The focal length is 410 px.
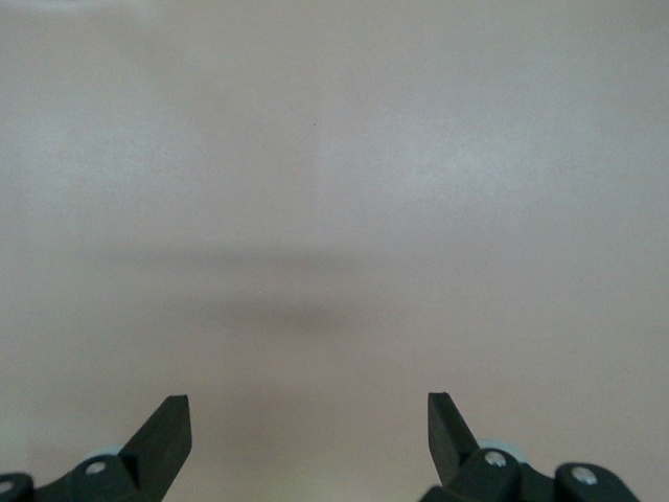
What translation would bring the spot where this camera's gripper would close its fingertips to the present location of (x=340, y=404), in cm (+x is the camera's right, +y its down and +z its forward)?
(1.6, 18.9, 50.0)

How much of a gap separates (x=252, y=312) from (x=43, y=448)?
48.5cm

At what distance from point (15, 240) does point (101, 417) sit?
1.127ft

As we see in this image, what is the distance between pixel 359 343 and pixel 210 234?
0.965ft

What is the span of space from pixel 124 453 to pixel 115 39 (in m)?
0.699

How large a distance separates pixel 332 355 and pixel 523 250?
334 mm

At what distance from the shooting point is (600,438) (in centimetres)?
62.4

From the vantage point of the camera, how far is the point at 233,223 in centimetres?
64.1

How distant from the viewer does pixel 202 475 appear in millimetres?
711

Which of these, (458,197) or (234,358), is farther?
(234,358)

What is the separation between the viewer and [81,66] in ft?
2.079

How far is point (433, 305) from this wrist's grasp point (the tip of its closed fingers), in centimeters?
48.9

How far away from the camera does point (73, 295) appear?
0.688 m

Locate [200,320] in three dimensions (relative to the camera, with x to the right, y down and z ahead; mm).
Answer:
(-227, 112, 668)

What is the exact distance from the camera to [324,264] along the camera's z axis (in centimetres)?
63.5

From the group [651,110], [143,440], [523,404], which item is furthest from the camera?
[523,404]

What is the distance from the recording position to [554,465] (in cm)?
63.5

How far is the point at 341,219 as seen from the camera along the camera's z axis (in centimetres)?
62.2

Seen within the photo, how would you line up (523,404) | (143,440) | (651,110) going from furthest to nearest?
(523,404), (651,110), (143,440)

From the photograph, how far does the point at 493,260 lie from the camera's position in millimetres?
607

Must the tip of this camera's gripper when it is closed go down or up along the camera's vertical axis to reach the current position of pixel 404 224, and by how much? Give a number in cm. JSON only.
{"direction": "up", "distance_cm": 10.3}

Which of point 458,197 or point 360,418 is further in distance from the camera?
point 360,418

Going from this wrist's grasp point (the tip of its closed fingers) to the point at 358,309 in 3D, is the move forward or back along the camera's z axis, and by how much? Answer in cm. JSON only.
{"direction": "forward", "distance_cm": 47.5}

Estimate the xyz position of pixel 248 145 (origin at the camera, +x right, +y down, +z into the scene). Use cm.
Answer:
(-13.7, -16.4, 62.2)

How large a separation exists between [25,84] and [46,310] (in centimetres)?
37.5

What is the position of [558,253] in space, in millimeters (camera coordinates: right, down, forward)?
(328, 1, 595)
